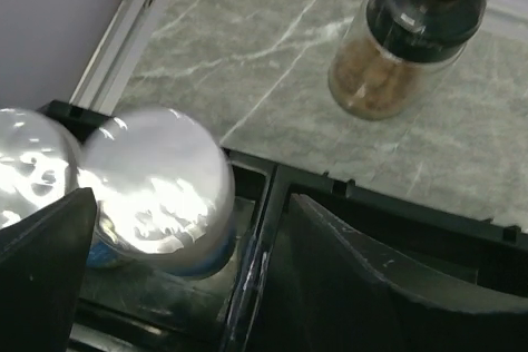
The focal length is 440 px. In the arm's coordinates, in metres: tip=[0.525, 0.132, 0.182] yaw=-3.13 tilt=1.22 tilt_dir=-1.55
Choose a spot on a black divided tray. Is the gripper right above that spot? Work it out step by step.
Black divided tray: at (228, 325)
Spot straight below the gripper: (193, 208)
Offset right in the picture ≈ 0.014 m
Offset up in the picture ≈ -0.043 m
Picture right, in the arm's axes = (cos(yaw), sin(yaw)) = (cos(-3.13), sin(-3.13)) = (-1.000, -0.012)
Picture up, in the arm's axes = (-sin(yaw), cos(yaw)) = (0.012, -1.000)
Move = offset right * picture right + offset up * picture up = 0.014 * (-1.000, -0.012) + (-0.043) * (0.012, -1.000) = (-0.015, 0.043) m
New position = tip + move = (0.525, 0.132) + (-0.015, 0.043) = (0.510, 0.175) m
Distance to move = sqrt((-0.015)^2 + 0.043^2) = 0.046 m
Lined up (within 0.02 m)? 0.046 >= 0.02, so no
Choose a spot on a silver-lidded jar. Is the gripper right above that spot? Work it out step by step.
Silver-lidded jar: at (155, 168)
Spot straight below the gripper: (193, 208)
Offset right in the picture ≈ -0.014 m
Offset up in the picture ≈ 0.015 m
Picture right, in the arm's axes = (cos(yaw), sin(yaw)) = (cos(-3.13), sin(-3.13)) = (-1.000, -0.012)
Picture up, in the arm's axes = (-sin(yaw), cos(yaw)) = (0.012, -1.000)
Move = offset right * picture right + offset up * picture up = -0.014 * (-1.000, -0.012) + 0.015 * (0.012, -1.000) = (0.014, -0.015) m
New position = tip + move = (0.525, 0.132) + (0.014, -0.015) = (0.539, 0.117) m
Distance to move = sqrt(0.014^2 + (-0.015)^2) = 0.021 m
Lined up (within 0.02 m)? 0.021 >= 0.02, so no
